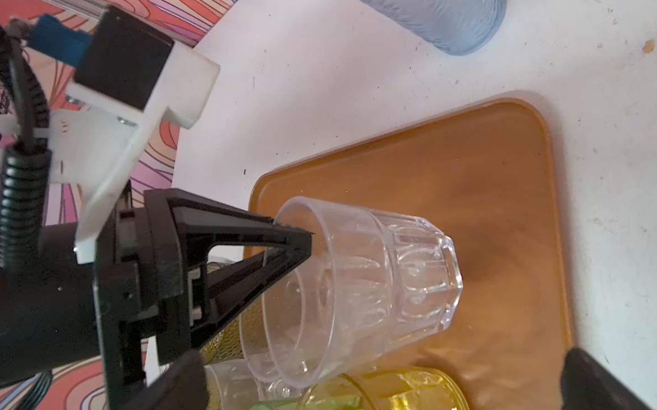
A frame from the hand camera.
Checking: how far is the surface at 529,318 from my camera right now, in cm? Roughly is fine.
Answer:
23 centimetres.
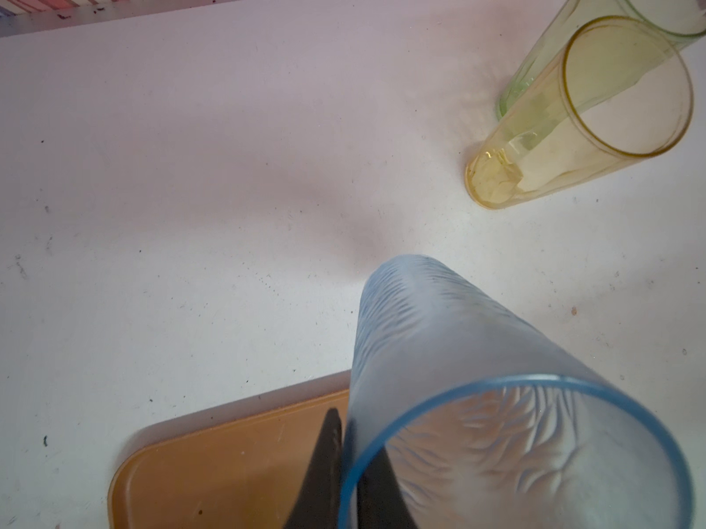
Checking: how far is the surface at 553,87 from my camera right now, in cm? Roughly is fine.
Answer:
17 centimetres.
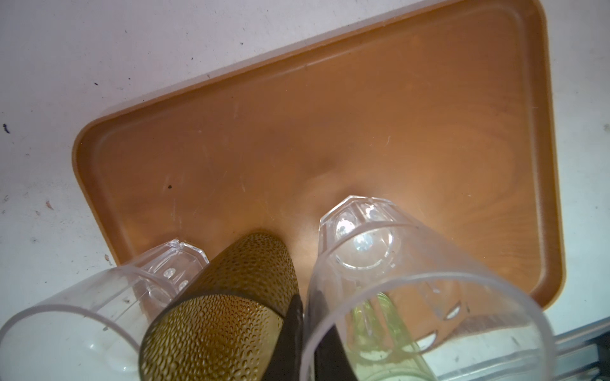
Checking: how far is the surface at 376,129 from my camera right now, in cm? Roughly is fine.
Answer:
18 centimetres.
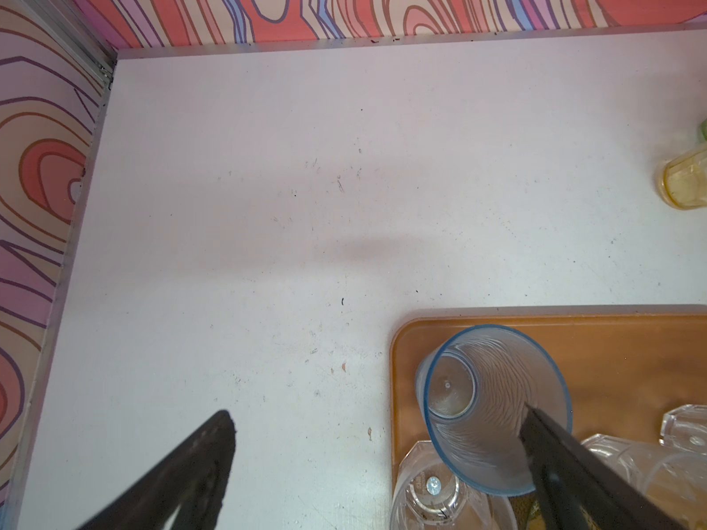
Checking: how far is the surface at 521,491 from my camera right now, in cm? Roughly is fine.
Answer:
15 centimetres.
